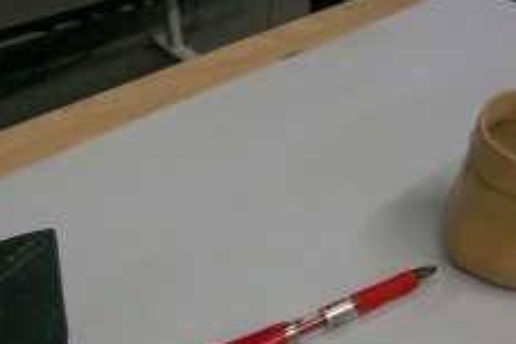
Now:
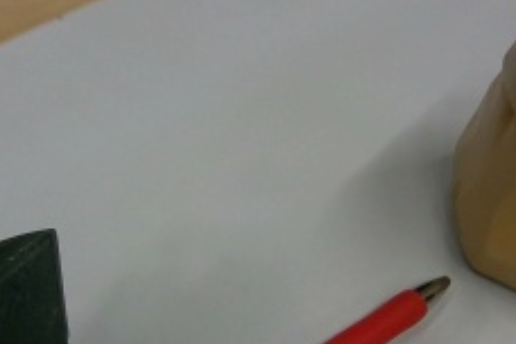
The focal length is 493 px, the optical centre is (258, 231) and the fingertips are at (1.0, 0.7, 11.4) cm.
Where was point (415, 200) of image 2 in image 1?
[420, 223]
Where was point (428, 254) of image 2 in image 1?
[424, 254]
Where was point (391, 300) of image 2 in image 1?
[395, 275]
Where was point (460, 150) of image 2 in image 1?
[450, 194]
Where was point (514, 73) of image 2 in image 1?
[471, 143]
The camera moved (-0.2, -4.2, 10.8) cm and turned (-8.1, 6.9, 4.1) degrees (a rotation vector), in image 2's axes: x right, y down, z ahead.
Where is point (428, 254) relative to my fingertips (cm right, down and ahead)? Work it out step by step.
Same point in image 1: (424, 254)
Lens distortion: small
Corrected for the turn = (424, 254) rotated by (8.1, -6.9, -4.1) degrees = (359, 175)
Shift in y = 175 - 254 = -79 px
Pixels from centre = 175 - 231 = -56 px
Depth = (focal length * move down - pixels from centre * move ahead) / shift = (493 * (-4.2) - (-56) * 10.8) / (-79) = (-2070.6 - (-604.8)) / (-79) = -1465.8 / (-79) = 18.6 cm
Right of the camera = (x - centre x) * depth / focal length = (428 - 258) * 18.6 / 493 = 6.4 cm
Down from the camera = (y - centre y) * depth / focal length = (254 - 231) * 18.6 / 493 = 0.9 cm
From the fingertips = (right, down, depth) - fingertips = (6.4, 0.9, 18.6) - (1.0, 0.7, 11.4) = (5.4, 0.2, 7.2) cm
Would closing now pinch that exact spot? no
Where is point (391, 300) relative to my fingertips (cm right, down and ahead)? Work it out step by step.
Same point in image 1: (395, 275)
Lens distortion: small
Corrected for the turn = (395, 275) rotated by (8.1, -6.9, -4.1) degrees = (333, 197)
Shift in y = 197 - 300 = -103 px
Pixels from centre = 197 - 231 = -34 px
Depth = (focal length * move down - pixels from centre * move ahead) / shift = (493 * (-4.2) - (-34) * 10.8) / (-103) = (-2070.6 - (-367.2)) / (-103) = -1703.4 / (-103) = 16.5 cm
Right of the camera = (x - centre x) * depth / focal length = (391 - 258) * 16.5 / 493 = 4.5 cm
Down from the camera = (y - centre y) * depth / focal length = (300 - 231) * 16.5 / 493 = 2.3 cm
From the fingertips = (right, down, depth) - fingertips = (4.5, 2.3, 16.5) - (1.0, 0.7, 11.4) = (3.5, 1.6, 5.1) cm
Would closing now pinch that exact spot? no
